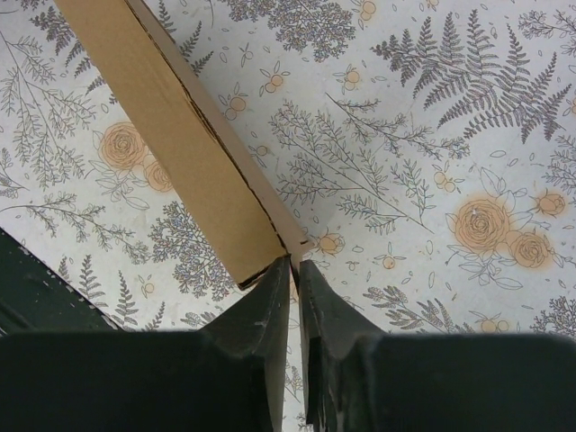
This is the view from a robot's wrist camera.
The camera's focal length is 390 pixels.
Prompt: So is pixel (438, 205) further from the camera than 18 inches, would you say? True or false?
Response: false

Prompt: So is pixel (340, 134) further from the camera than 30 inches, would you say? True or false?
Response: false

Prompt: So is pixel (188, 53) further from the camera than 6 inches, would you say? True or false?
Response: true

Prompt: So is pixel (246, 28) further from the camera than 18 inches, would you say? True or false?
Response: false

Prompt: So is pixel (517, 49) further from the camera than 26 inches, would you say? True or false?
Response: false

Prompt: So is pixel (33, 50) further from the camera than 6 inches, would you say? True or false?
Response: true

